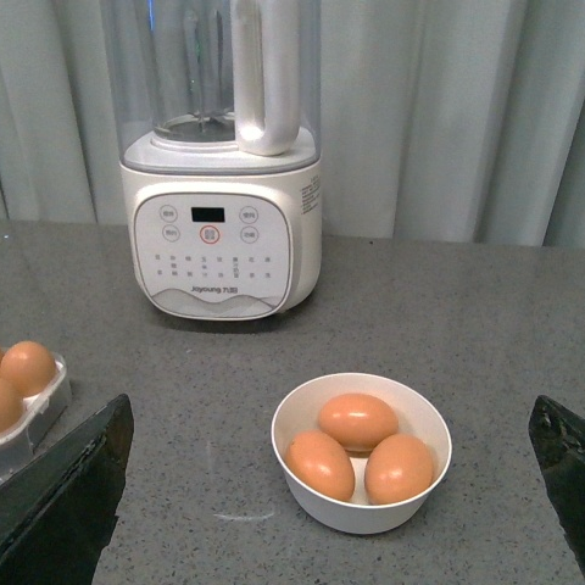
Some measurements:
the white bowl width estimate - 117 millimeters
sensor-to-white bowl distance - 292 millimeters
